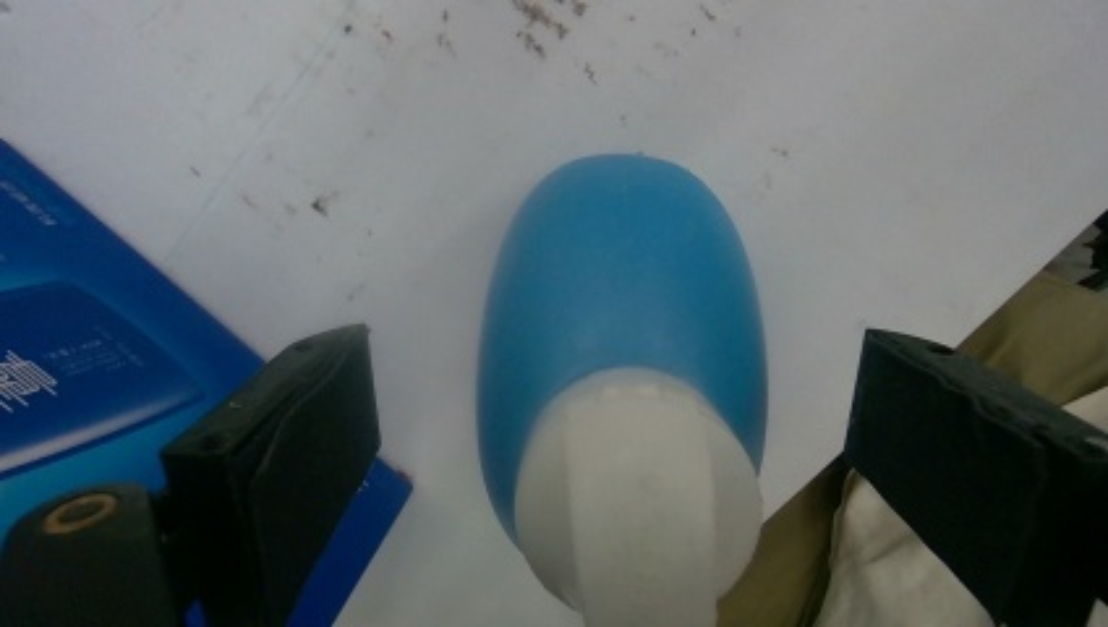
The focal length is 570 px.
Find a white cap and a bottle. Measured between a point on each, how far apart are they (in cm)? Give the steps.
White cap: at (636, 489), depth ≈ 6.8 cm
Bottle: at (620, 377), depth ≈ 8.2 cm
Gap in the image plane ≈ 1.2 cm
Depth gap = 8.2 - 6.8 = 1.4 cm
Total distance = √(gap in the image plane² + depth gap²) = √(1.2² + 1.4²) = 1.8 cm
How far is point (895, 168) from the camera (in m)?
0.24
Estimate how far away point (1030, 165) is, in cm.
24.2
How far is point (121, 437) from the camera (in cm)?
18.3
